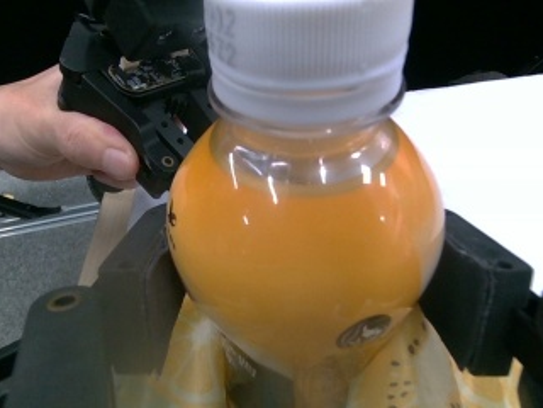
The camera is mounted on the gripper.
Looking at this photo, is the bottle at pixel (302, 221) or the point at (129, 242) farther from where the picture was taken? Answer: the point at (129, 242)
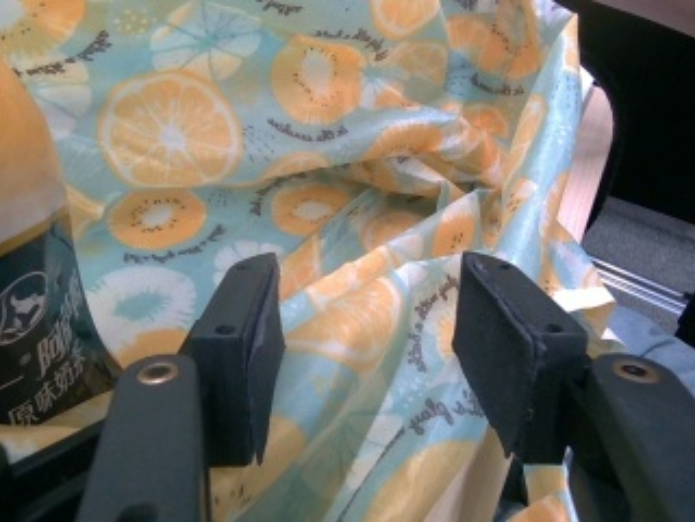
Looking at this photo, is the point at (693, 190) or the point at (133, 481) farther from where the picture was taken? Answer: the point at (693, 190)
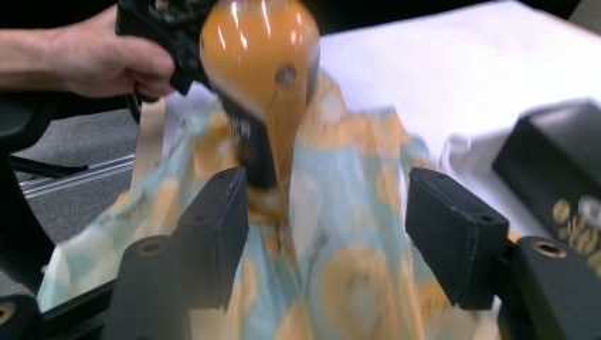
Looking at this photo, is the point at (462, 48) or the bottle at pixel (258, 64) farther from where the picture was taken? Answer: the point at (462, 48)
